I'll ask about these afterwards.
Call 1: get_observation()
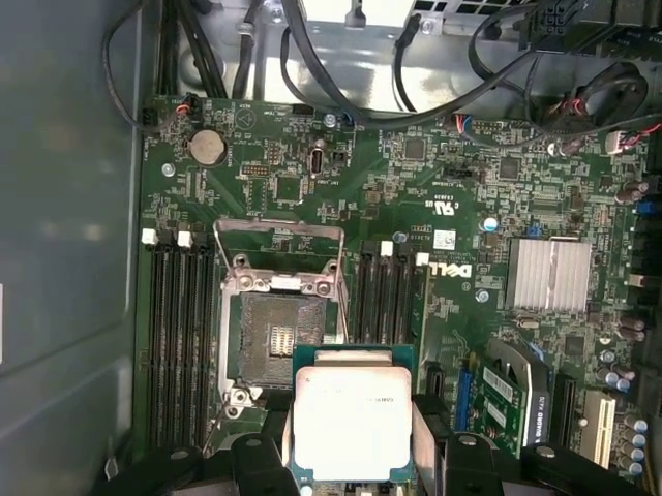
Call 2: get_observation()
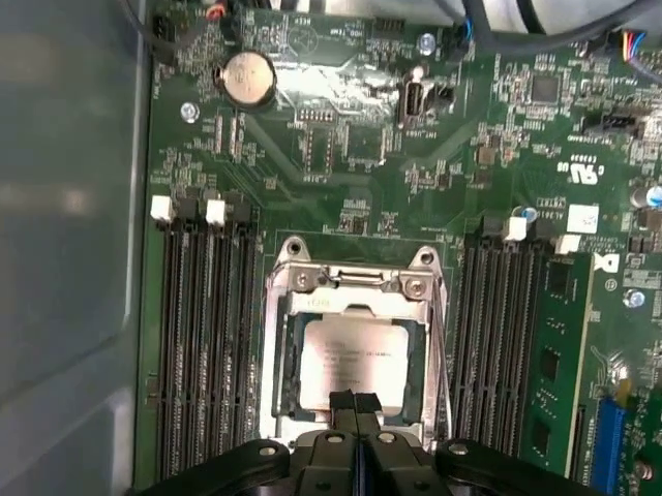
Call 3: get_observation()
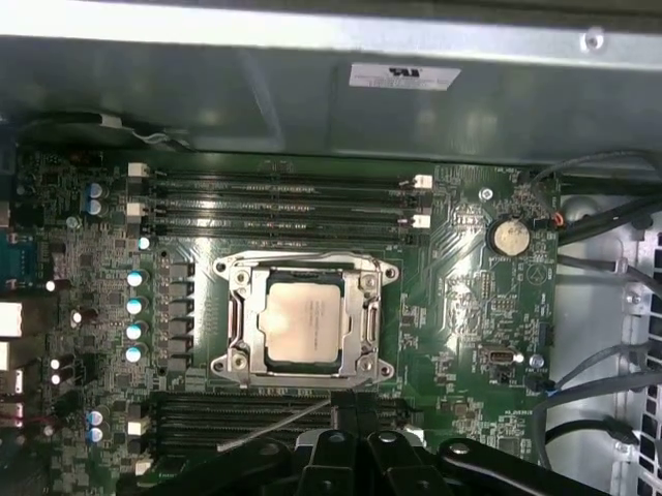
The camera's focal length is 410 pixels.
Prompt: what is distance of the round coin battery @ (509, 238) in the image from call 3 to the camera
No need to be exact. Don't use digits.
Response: Nine inches

